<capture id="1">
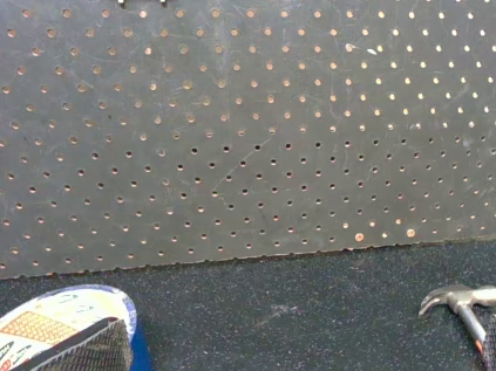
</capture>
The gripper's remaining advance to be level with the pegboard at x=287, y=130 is 235 mm.
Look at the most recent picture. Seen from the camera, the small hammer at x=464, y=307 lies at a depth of 292 mm.
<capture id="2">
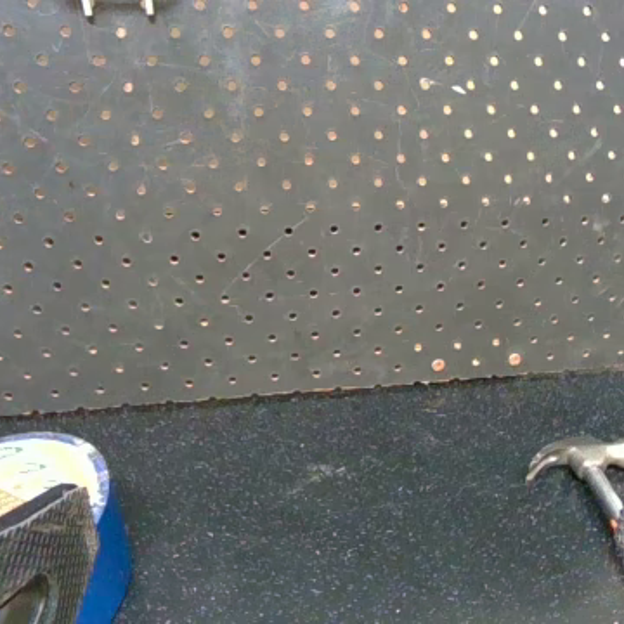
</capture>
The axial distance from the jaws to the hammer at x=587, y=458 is 155 mm.
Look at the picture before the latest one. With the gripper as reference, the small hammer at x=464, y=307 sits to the right.
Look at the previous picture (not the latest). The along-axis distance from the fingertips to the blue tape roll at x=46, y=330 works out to 94 mm.
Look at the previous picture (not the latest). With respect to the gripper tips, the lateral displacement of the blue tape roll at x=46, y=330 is 163 mm to the left.
